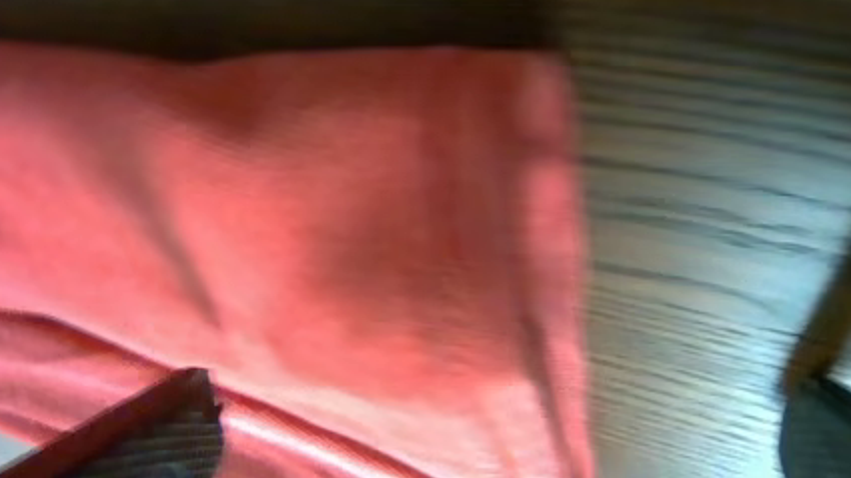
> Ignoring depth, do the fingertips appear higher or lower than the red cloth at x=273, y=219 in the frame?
Lower
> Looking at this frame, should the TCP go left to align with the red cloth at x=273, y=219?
Yep
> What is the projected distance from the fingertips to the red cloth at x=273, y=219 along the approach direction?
Around 0.7cm
